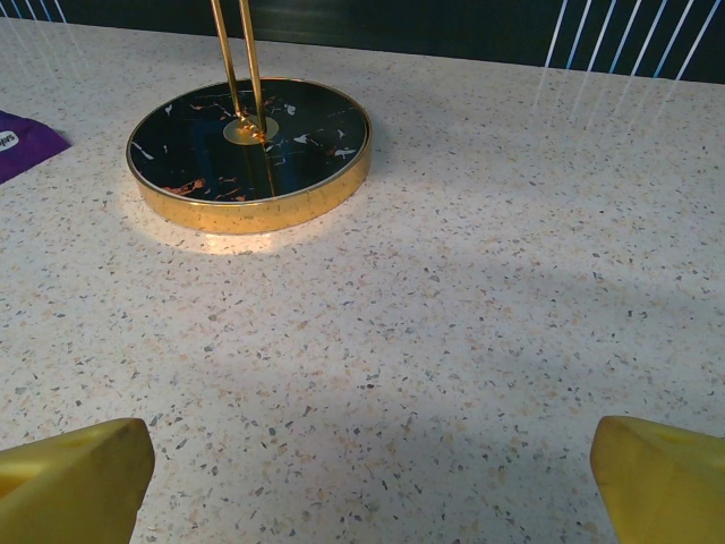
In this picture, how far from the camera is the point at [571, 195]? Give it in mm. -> roughly 274 mm
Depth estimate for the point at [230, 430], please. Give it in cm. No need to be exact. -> roughly 17 cm
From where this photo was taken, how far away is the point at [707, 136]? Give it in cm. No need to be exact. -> roughly 32 cm
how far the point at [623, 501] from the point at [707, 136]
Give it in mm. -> roughly 342 mm
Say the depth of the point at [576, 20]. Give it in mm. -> roughly 375 mm
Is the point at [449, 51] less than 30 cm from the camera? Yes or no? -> no
